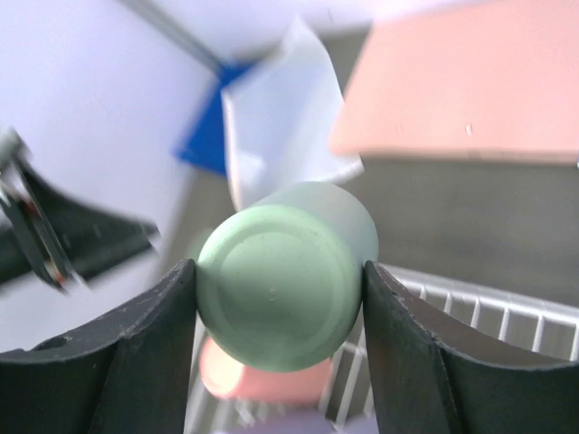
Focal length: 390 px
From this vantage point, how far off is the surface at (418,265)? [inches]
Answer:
~17.8 in
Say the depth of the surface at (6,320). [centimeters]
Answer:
~66.7 cm
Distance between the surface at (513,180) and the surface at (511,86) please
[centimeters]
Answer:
~10.7 cm
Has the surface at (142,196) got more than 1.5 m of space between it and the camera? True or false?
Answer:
false
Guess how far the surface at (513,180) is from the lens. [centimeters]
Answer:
~41.7 cm
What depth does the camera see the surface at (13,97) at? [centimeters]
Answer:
~62.2 cm
